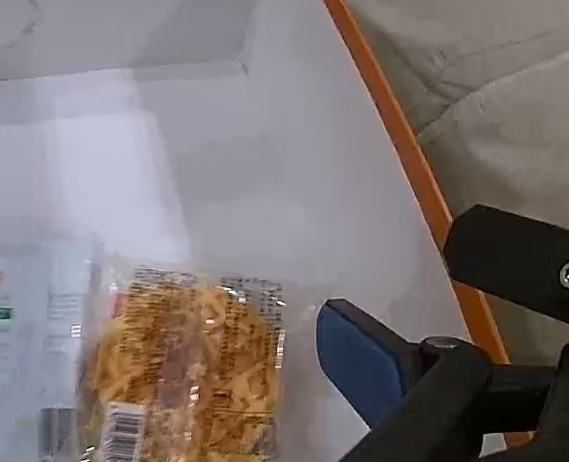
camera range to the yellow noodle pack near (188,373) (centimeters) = 26
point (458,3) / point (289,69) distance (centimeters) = 26
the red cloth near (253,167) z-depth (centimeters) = not visible
